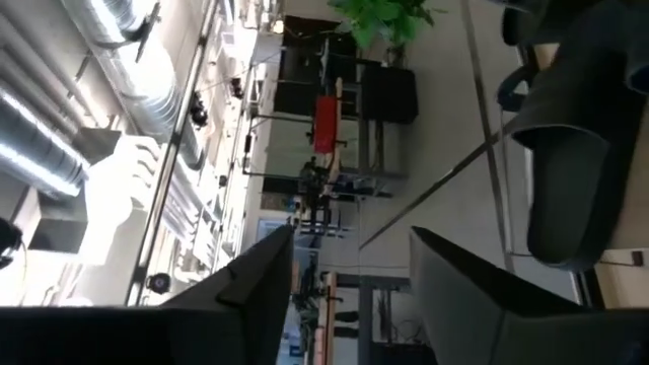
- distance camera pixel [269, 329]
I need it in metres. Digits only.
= 0.074
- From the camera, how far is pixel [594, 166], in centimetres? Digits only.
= 31.0
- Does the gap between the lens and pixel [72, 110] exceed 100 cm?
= yes
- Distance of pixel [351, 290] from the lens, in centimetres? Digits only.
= 326.0
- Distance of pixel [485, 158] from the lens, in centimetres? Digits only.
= 234.5
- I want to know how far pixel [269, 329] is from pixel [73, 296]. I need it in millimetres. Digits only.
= 3346
